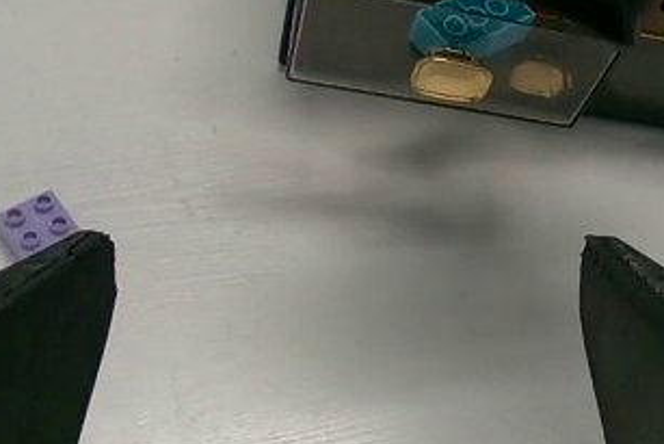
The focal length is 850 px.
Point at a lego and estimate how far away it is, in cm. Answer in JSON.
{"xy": [35, 224], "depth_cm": 43.4}
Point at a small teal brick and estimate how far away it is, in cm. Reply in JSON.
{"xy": [479, 20], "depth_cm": 42.0}
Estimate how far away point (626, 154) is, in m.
0.582
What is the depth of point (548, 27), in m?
0.408
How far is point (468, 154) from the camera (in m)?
0.551
